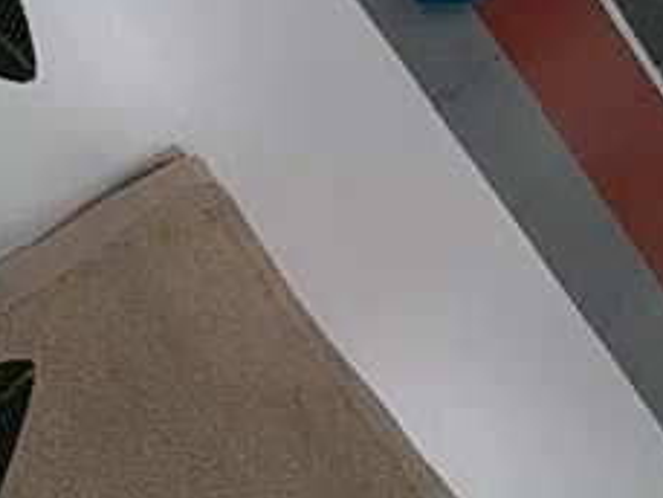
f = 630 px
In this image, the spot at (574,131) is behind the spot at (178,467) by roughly 74.7 inches.
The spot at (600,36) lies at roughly 97.4 inches from the camera.
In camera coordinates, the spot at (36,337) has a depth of 9.0 inches.
